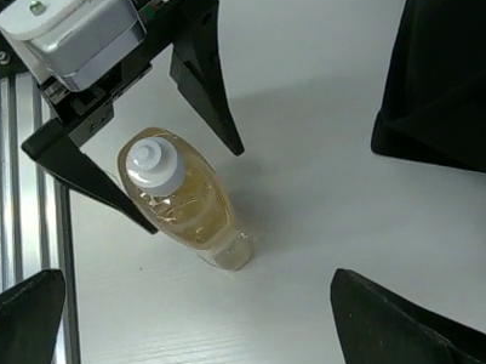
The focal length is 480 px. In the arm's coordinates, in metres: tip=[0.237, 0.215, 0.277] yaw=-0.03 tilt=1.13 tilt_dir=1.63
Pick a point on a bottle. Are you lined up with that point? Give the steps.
Bottle: at (167, 178)
Going straight down, the gripper lands at: (260, 320)
Gap right in the picture: about -0.033 m
Gap up in the picture: about 0.067 m
Picture right, in the arm's axes = (cos(yaw), sin(yaw)) = (cos(-0.03), sin(-0.03)) = (1.000, -0.030)
Picture up, in the arm's axes = (-sin(yaw), cos(yaw)) = (0.030, 1.000)
Move = gap right * picture right + gap up * picture up = -0.033 * (1.000, -0.030) + 0.067 * (0.030, 1.000) = (-0.031, 0.068) m
Target = tip + move = (0.237, 0.215) + (-0.031, 0.068) = (0.206, 0.283) m
Distance to move = sqrt((-0.031)^2 + 0.068^2) = 0.075 m
Lined up (within 0.02 m)? 0.075 >= 0.02, so no
